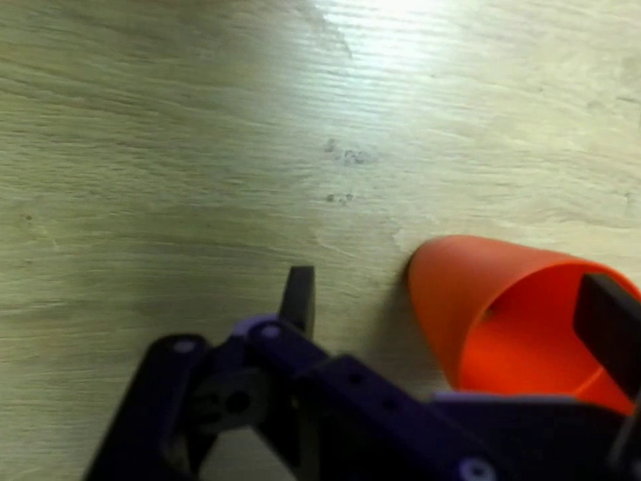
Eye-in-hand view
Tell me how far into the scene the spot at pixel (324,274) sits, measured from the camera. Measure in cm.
32.4 cm
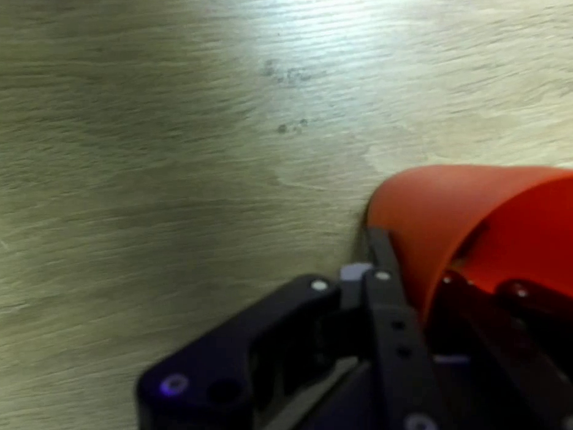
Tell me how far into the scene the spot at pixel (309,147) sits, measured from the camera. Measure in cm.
26.1 cm
